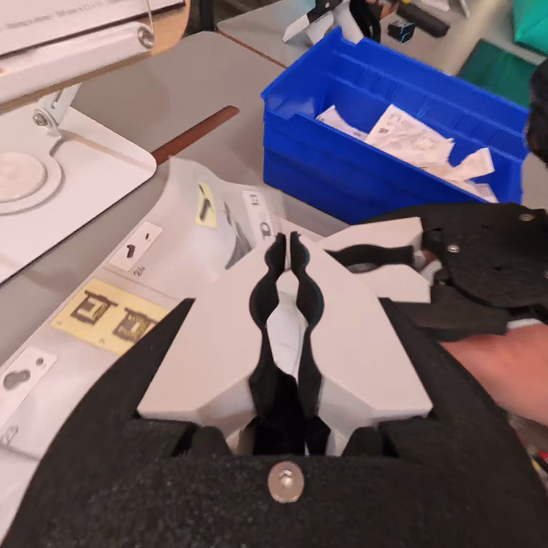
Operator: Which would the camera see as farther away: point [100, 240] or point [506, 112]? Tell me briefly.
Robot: Checking point [100, 240] against point [506, 112], the farther from the camera turns out to be point [506, 112].
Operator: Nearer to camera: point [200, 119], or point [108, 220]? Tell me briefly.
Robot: Of point [200, 119] and point [108, 220], the camera is closer to point [108, 220].
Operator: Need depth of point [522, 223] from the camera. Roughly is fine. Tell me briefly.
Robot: The camera sees point [522, 223] at a depth of 15 centimetres.
